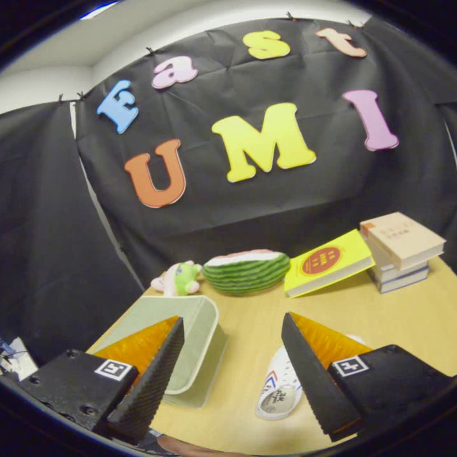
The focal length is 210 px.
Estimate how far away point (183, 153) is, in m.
0.826
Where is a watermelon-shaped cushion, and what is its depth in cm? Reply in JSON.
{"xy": [246, 271], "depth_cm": 60.6}
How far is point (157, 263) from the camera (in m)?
1.090
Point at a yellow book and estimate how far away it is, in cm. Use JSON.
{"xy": [329, 261], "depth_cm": 54.6}
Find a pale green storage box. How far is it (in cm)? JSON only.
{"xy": [198, 355], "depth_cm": 30.7}
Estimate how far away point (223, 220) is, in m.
0.883
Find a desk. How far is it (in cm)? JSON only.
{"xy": [389, 317], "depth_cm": 33.9}
